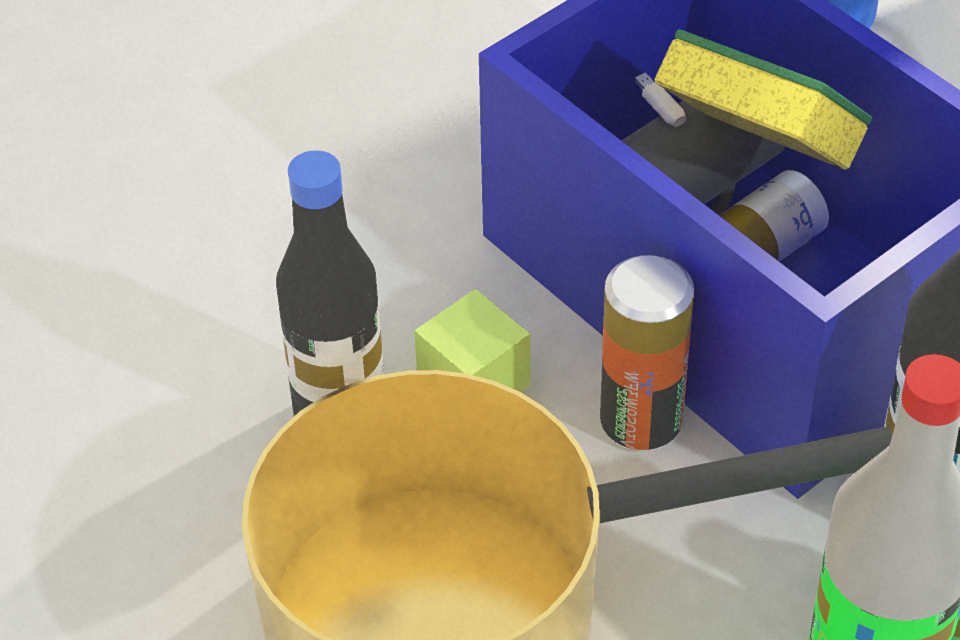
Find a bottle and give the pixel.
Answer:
(325, 288)

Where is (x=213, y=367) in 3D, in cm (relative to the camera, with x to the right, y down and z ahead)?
(-17.6, 3.1, 144.0)

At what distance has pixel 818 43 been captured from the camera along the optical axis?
141.8 cm

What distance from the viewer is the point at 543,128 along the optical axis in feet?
4.491

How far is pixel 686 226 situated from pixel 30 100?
561mm

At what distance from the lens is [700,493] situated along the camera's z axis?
1220mm

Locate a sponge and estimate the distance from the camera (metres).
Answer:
(763, 99), 1.332 metres

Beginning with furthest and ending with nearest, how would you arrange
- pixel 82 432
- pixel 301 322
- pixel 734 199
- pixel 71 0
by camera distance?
pixel 71 0
pixel 734 199
pixel 82 432
pixel 301 322

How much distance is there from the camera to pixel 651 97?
143.7 centimetres

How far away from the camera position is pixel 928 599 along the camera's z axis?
3.656 feet

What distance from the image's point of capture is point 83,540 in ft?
4.436

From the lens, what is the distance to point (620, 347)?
1.316 meters

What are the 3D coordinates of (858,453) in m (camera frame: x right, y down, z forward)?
(0.210, 0.074, 1.211)

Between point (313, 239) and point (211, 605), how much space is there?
0.237 meters

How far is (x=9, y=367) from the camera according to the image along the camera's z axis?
1444 millimetres

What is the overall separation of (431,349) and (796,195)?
27.4cm

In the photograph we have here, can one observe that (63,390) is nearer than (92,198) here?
Yes

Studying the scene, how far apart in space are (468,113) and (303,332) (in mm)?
345

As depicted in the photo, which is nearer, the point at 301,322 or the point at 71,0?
the point at 301,322
